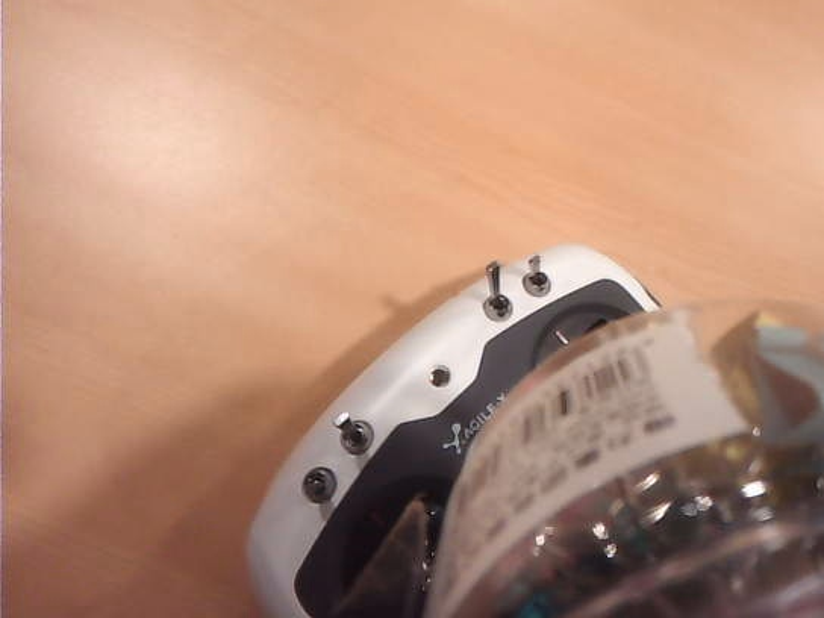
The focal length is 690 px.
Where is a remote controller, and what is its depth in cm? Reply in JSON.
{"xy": [391, 440], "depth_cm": 21.5}
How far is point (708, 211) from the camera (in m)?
0.34
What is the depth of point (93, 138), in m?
0.29
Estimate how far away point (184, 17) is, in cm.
31.6
